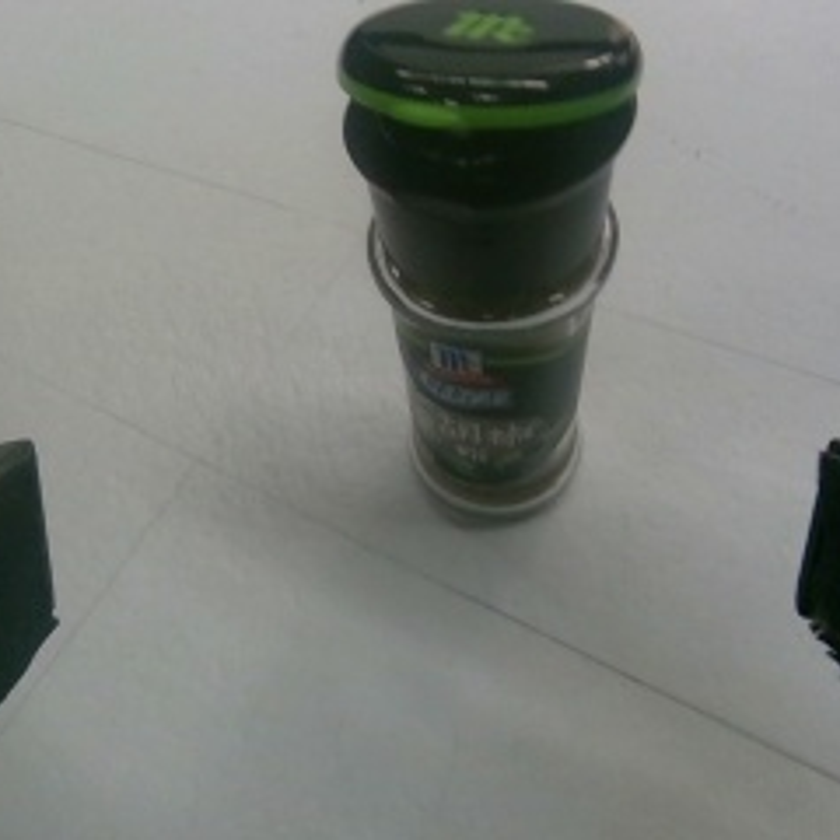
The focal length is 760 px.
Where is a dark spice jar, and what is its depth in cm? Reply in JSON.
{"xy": [488, 264], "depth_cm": 11.4}
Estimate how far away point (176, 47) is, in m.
0.320
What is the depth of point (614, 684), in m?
0.164
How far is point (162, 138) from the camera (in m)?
0.288
